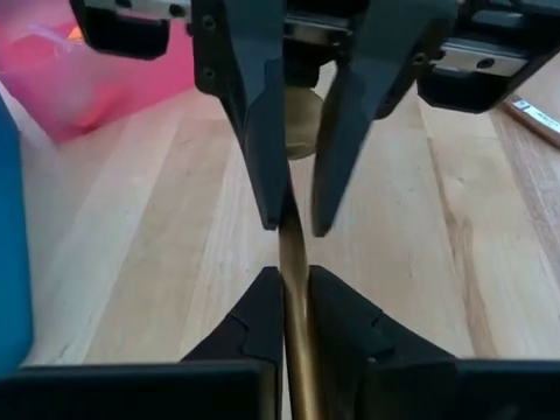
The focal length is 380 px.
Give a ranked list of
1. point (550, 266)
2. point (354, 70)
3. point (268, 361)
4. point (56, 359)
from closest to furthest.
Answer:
point (268, 361) → point (354, 70) → point (56, 359) → point (550, 266)

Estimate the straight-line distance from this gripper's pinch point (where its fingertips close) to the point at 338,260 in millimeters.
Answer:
103

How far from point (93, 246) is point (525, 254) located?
0.802 ft

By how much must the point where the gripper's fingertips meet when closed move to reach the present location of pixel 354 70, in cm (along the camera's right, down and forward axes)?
(1.9, -6.1, 0.3)

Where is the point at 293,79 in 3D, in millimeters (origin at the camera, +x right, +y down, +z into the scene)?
(5, -50, 147)

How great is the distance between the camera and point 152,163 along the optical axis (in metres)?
0.27

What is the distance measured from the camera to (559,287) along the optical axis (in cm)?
19.5

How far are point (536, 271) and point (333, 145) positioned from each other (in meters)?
0.16

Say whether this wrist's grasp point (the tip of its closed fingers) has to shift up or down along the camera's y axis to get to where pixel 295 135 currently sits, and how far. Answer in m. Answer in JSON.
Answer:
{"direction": "up", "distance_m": 0.047}

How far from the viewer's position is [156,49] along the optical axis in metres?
0.16

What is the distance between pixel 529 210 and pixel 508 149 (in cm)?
5.3

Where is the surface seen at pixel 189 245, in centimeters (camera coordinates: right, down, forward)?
(-5.4, 2.1, 22.1)

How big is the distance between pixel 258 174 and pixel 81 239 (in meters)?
0.17

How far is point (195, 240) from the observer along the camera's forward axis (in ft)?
0.73

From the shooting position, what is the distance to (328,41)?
139mm

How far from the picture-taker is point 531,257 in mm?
207

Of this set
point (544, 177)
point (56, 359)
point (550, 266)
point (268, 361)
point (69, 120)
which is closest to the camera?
point (268, 361)

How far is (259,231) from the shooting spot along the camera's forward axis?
0.738 feet

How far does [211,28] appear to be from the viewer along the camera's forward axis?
0.13 metres

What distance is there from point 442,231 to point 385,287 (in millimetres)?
53

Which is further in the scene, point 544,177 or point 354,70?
point 544,177

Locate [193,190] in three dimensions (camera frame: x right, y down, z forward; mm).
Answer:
(-59, -13, 250)

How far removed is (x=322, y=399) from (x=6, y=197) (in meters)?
0.23

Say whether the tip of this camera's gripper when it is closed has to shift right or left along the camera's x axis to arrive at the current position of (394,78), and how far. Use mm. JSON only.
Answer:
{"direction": "right", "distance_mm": 32}

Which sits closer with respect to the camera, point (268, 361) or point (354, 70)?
point (268, 361)

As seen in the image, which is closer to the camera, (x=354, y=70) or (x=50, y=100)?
(x=354, y=70)

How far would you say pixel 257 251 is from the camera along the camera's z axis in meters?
0.21
